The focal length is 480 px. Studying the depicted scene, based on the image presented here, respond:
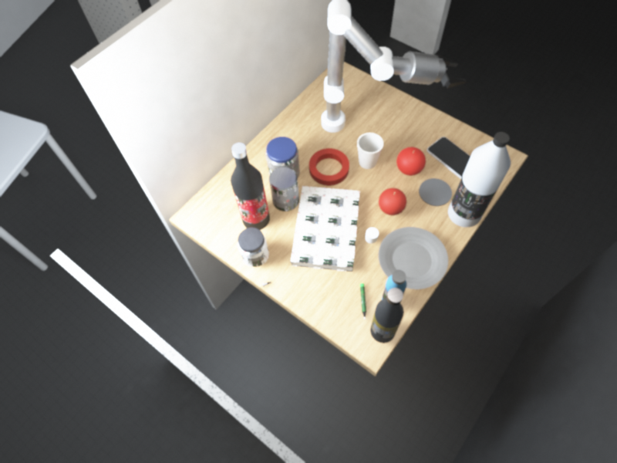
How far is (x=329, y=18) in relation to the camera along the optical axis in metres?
1.107

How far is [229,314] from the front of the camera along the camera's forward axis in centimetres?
191.7

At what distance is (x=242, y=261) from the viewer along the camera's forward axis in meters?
1.243

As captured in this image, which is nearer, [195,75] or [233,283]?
[195,75]

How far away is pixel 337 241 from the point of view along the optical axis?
123.3 centimetres

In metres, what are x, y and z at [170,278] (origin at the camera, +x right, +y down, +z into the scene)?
(-0.573, 0.194, 2.001)

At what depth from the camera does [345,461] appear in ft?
5.414

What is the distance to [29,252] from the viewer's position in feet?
6.297

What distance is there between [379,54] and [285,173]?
0.368 meters

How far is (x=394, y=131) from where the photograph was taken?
1.436 meters

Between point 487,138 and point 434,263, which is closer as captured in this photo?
point 434,263

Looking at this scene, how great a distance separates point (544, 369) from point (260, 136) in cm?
102.0

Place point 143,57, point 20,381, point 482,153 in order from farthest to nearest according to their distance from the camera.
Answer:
1. point 20,381
2. point 482,153
3. point 143,57

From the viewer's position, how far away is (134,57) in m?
0.931

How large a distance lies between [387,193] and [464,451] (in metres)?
0.923

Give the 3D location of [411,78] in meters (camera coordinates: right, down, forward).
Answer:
(0.256, -0.380, 1.195)

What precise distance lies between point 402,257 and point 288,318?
0.794m
